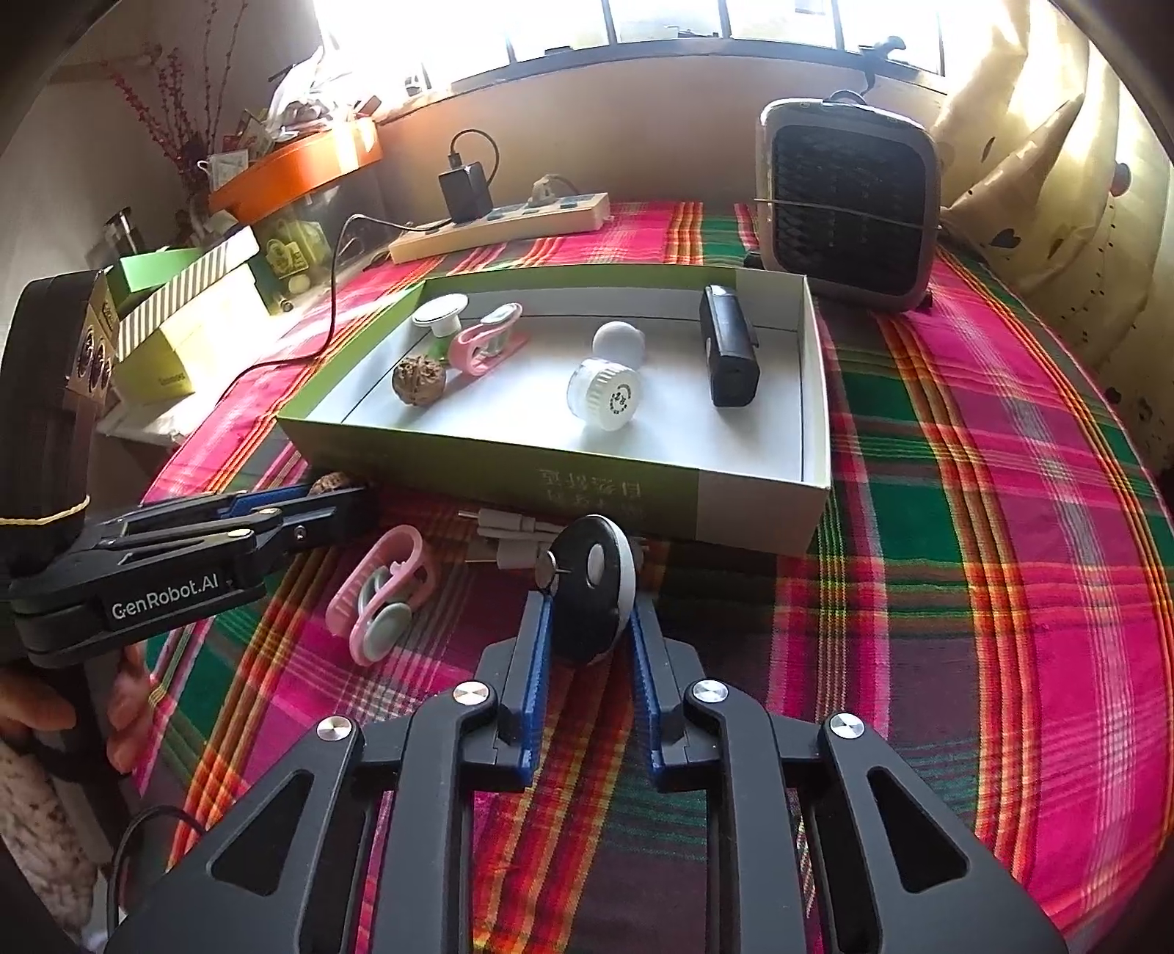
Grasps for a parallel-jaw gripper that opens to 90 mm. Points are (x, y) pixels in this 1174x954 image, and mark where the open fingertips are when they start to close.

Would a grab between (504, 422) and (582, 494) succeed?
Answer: No

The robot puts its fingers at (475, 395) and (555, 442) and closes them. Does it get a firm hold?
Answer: No

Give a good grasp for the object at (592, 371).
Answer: [[552, 390], [657, 451]]

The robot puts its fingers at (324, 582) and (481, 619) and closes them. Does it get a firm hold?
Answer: Yes

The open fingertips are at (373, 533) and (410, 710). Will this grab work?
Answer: No

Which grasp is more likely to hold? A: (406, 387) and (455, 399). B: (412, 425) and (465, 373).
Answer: A

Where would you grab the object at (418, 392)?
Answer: [[389, 390], [475, 397]]

